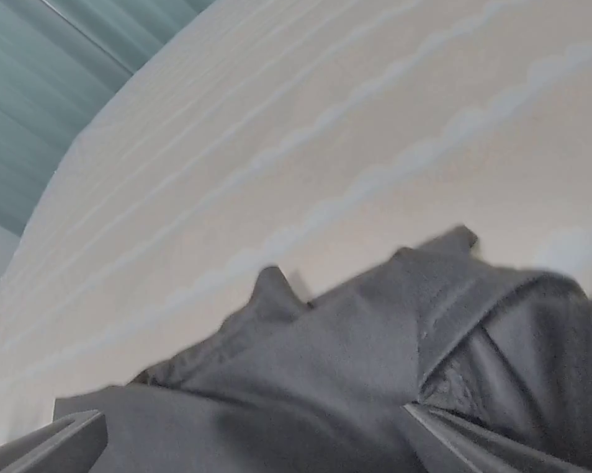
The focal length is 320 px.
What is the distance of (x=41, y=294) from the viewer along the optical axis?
0.399 metres

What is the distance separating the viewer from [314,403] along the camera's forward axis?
10.3cm

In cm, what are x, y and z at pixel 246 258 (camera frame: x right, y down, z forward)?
(-2.9, 1.3, 18.6)

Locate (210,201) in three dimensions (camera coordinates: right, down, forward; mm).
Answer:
(-66, -28, 242)

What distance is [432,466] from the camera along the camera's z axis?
7.2 cm

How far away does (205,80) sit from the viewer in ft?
1.363

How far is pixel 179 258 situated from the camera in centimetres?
22.5

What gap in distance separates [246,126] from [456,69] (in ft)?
0.558

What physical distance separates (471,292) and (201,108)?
359 millimetres

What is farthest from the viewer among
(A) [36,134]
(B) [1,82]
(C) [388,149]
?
(A) [36,134]

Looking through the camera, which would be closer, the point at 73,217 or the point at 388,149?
the point at 388,149

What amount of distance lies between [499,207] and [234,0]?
0.833 meters

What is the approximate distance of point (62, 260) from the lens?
406 mm

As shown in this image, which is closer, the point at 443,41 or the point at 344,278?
the point at 344,278

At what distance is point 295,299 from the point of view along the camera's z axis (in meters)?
0.138

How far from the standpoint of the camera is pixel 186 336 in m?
0.180

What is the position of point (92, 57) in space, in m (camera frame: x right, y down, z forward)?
(-0.923, -0.864, 1.214)

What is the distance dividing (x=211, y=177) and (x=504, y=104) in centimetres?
21.0

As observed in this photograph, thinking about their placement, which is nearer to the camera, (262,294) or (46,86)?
(262,294)

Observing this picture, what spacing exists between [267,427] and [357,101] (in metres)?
0.192

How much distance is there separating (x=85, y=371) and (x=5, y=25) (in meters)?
1.742

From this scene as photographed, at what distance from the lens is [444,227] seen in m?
0.131

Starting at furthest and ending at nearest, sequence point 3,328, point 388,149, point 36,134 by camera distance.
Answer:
point 36,134, point 3,328, point 388,149
